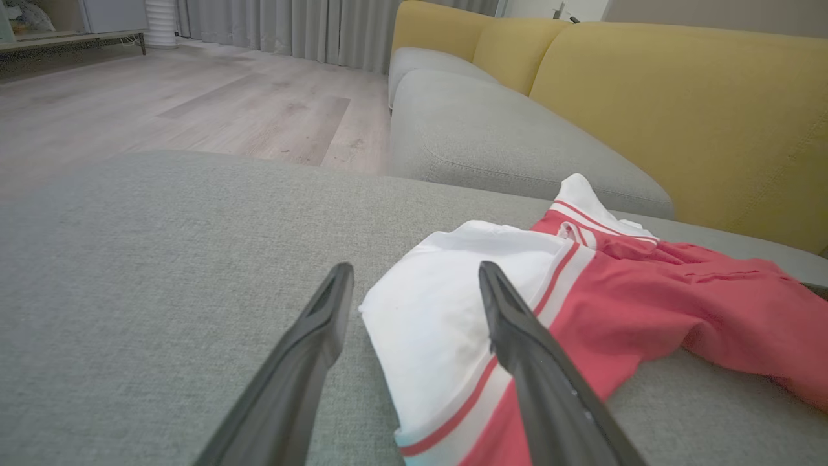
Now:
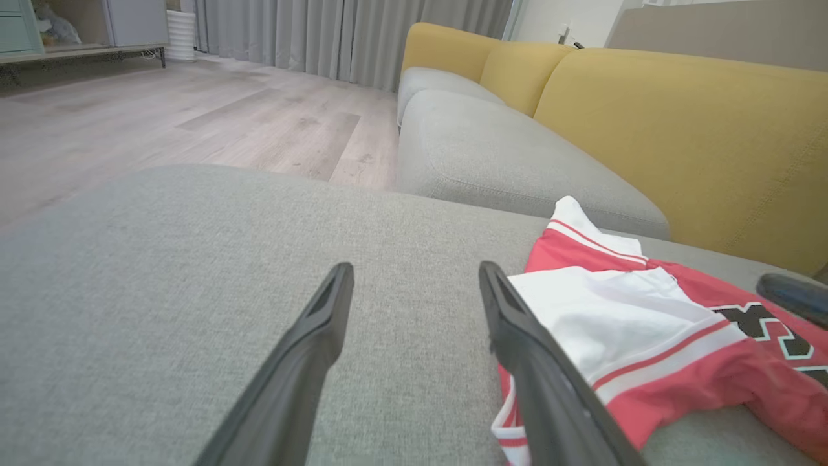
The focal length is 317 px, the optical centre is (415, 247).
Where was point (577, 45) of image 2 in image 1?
[573, 20]
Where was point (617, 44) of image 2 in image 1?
[614, 17]
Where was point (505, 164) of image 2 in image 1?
[502, 143]
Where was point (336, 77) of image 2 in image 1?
[324, 60]
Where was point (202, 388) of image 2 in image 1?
[152, 416]
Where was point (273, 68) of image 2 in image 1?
[259, 52]
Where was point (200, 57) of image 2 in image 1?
[182, 43]
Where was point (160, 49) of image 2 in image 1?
[140, 35]
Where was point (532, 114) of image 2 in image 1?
[527, 92]
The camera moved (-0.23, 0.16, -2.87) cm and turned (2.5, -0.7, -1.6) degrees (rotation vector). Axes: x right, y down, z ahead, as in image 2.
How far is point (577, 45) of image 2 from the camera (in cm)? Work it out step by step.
Same point in image 1: (573, 20)
Lens distortion: small
Corrected for the turn = (573, 20) rotated by (-2.5, 0.7, 1.6) degrees = (579, 43)
Parallax in x = 579 - 577 = 2 px, too small to triangulate
Depth ≈ 170.9 cm
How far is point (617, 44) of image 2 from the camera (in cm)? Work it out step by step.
Same point in image 1: (614, 17)
Lens distortion: too large to triangulate
Depth ≈ 148.5 cm
